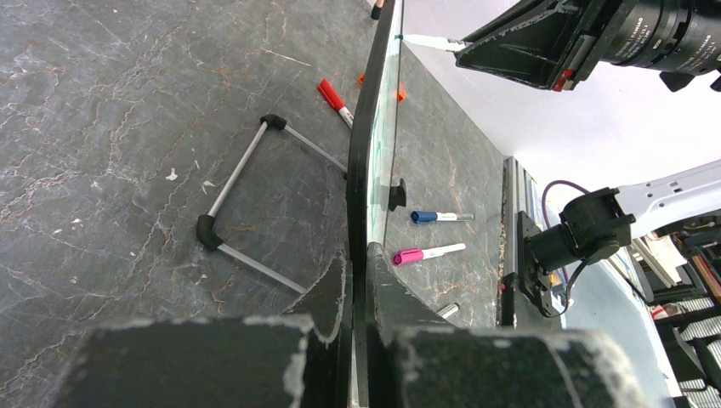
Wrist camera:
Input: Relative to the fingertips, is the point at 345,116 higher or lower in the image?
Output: Higher
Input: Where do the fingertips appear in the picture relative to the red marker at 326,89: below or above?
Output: Below
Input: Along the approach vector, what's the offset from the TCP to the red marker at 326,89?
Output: 11.8in
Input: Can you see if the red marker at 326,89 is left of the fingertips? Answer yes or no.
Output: Yes
